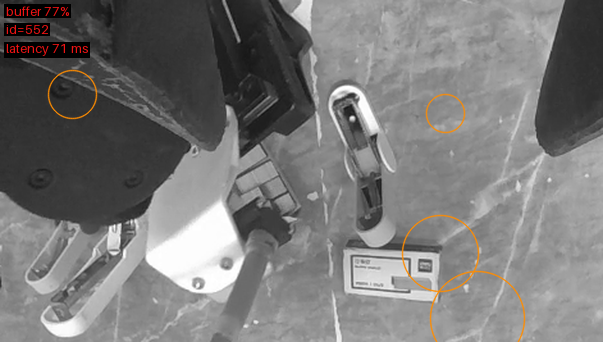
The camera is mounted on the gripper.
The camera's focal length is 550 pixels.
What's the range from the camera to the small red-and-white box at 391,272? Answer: 382 mm.
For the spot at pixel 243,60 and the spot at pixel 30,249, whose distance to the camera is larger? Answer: The spot at pixel 30,249.
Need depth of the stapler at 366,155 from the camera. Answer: 368 mm.
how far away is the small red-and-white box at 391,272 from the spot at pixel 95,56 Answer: 320 mm.
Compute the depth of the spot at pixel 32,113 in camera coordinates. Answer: 150 mm.
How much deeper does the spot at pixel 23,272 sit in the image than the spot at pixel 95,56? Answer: 439 mm.
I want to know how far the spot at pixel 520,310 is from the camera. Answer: 371 mm.
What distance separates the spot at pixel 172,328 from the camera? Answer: 484 mm.
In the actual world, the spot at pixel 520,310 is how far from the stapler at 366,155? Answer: 155 mm.
